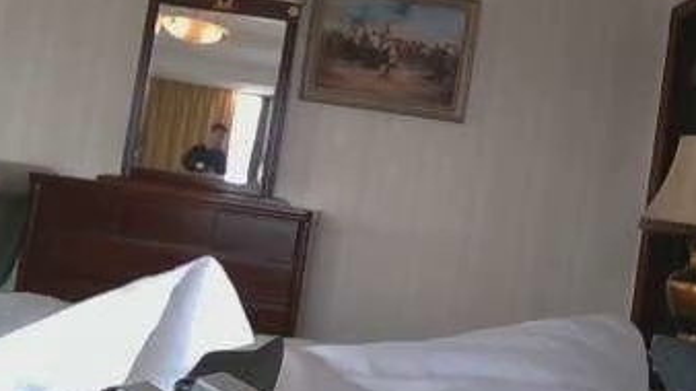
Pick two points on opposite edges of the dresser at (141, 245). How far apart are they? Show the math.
True span: about 114.4 cm
Opposite edges: (29, 227), (304, 272)
Span in pixels = sqrt((304 - 29)^2 + (272 - 227)^2) = 279 px
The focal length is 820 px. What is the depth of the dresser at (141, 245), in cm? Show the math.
Distance = focal length * true span / span in pixels = 820 * 114.4 / 279 = 336.2 cm
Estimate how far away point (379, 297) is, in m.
3.887
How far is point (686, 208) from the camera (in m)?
2.602
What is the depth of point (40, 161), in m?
3.800
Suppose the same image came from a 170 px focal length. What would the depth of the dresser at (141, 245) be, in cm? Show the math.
Distance = focal length * true span / span in pixels = 170 * 114.4 / 279 = 69.7 cm
